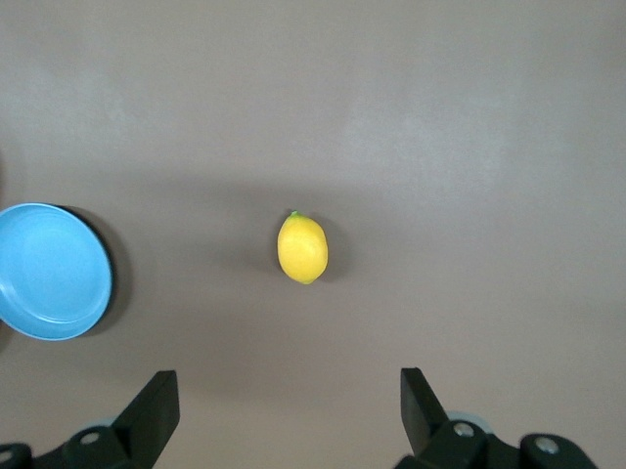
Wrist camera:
The remaining forward travel before the fingers are even with the lemon at pixel column 303, row 248 is 11.0 inches.
To point straight at the lemon at pixel column 303, row 248, the robot's hand shifts in its camera picture up.
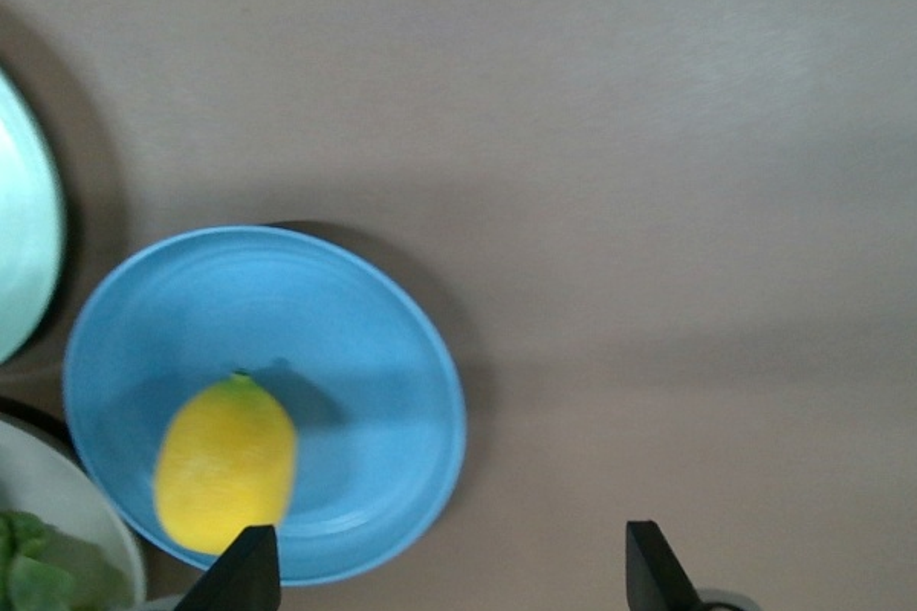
The remaining forward travel before the fingers are even with the mint-green plate at pixel column 32, row 206 is 4.5 inches.
To point straight at the mint-green plate at pixel column 32, row 206, the robot's hand shifts in its camera picture up.
